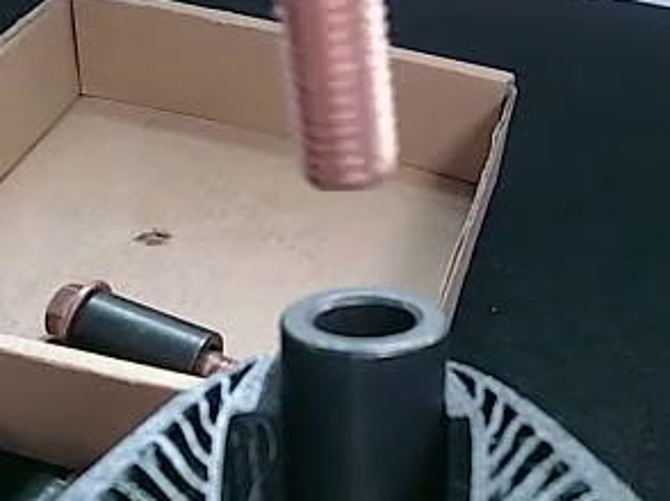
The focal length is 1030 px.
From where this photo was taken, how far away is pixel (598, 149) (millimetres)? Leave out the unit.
385
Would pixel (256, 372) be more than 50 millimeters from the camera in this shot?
Yes.
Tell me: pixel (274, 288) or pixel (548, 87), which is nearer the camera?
pixel (274, 288)
